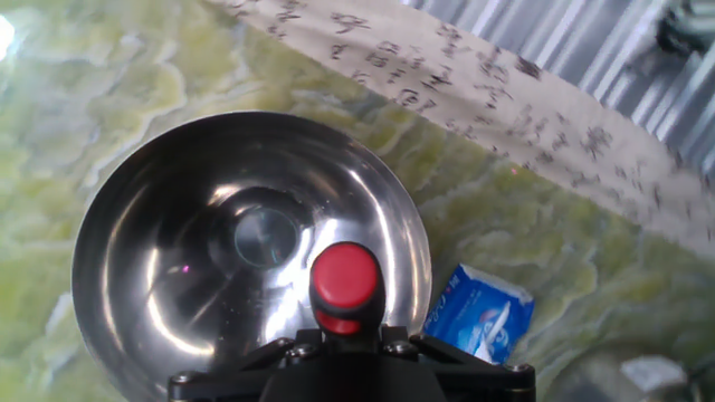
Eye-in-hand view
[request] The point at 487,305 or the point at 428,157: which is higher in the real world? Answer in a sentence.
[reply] Of the point at 487,305 and the point at 428,157, the point at 487,305 is higher.
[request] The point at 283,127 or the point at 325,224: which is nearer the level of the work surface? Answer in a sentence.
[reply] Of the point at 283,127 and the point at 325,224, the point at 325,224 is lower.
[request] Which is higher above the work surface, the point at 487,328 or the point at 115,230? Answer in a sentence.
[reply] Of the point at 487,328 and the point at 115,230, the point at 115,230 is higher.
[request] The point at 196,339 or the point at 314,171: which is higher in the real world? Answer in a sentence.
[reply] Of the point at 196,339 and the point at 314,171, the point at 196,339 is higher.
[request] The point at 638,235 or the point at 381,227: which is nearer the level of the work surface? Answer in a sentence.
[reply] Of the point at 638,235 and the point at 381,227, the point at 638,235 is lower.
